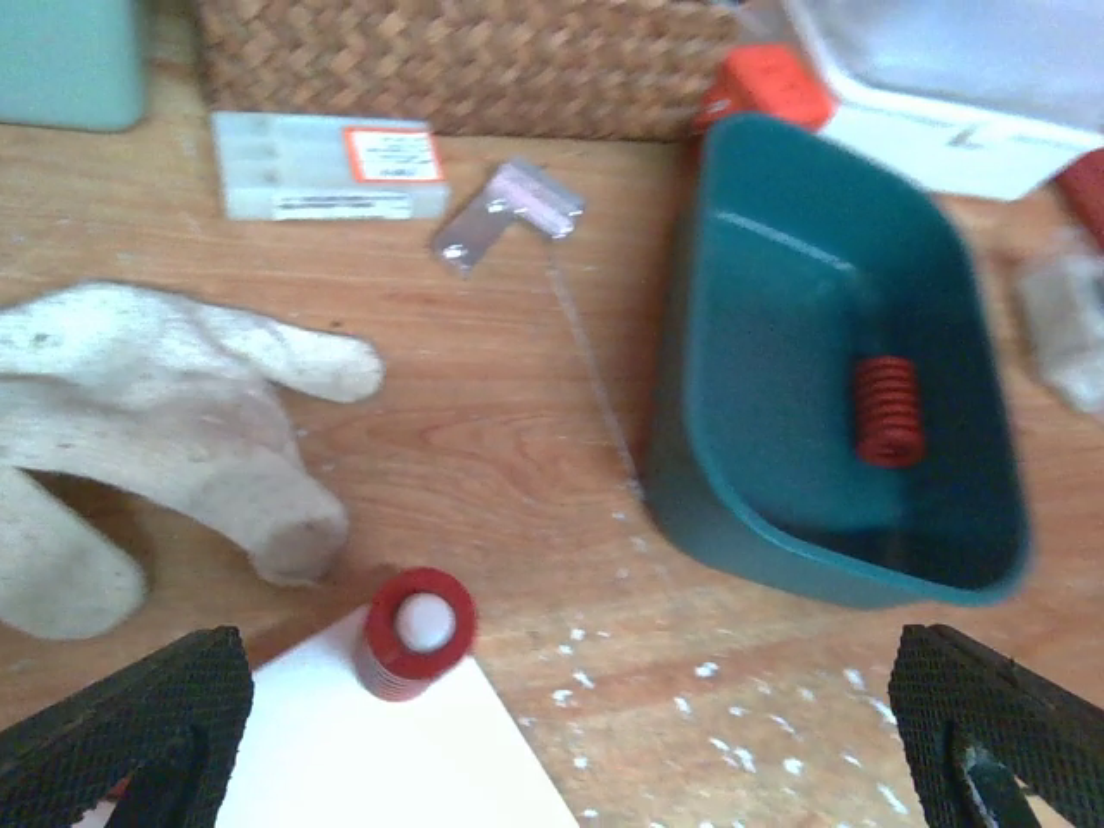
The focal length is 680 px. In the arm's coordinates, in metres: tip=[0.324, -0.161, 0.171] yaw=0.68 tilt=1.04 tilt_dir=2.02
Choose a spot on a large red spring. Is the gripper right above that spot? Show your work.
Large red spring: at (887, 388)
Spot straight below the gripper: (411, 752)
Error right in the picture ≈ 0.218 m
Error up in the picture ≈ 0.174 m
Picture right, in the arm's axes = (cos(yaw), sin(yaw)) = (cos(0.68), sin(0.68)) = (0.778, 0.629)
Picture up, in the arm's axes = (-sin(yaw), cos(yaw)) = (-0.629, 0.778)
Move = error right × picture right + error up × picture up = 0.218 × (0.778, 0.629) + 0.174 × (-0.629, 0.778) = (0.060, 0.272) m
Target = tip + move = (0.324, -0.161) + (0.060, 0.272) = (0.384, 0.111) m
Distance to move = √(0.060² + 0.272²) = 0.279 m
Lined up (within 0.02 m)? 0.279 ≥ 0.02, so no
